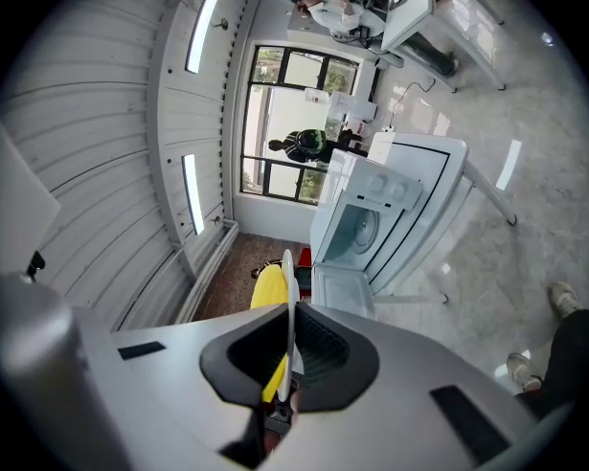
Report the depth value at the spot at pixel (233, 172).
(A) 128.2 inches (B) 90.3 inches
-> (A) 128.2 inches
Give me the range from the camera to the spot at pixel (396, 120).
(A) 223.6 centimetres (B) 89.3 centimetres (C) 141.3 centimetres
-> (C) 141.3 centimetres
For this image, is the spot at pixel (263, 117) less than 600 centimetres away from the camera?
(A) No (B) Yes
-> (B) Yes
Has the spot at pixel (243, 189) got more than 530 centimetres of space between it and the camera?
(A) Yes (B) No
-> (B) No
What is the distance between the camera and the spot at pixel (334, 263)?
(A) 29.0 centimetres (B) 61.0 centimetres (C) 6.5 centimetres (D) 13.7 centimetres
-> (B) 61.0 centimetres
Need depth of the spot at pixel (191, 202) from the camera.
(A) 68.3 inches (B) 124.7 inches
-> (A) 68.3 inches
